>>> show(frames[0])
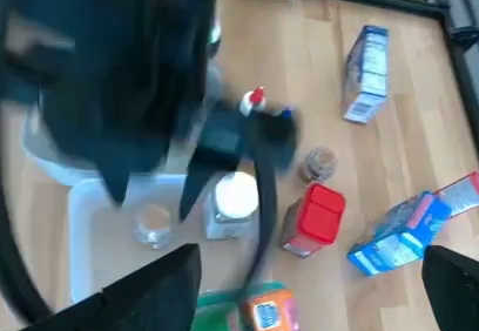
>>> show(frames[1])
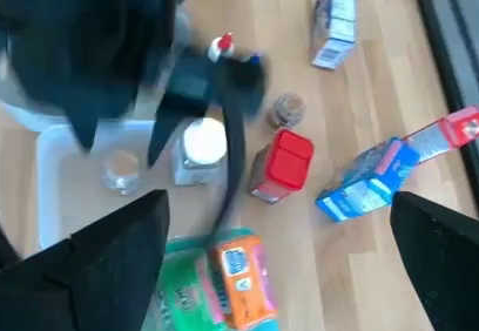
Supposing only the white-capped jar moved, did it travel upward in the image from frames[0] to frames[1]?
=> yes
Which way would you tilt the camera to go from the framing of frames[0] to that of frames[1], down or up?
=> down
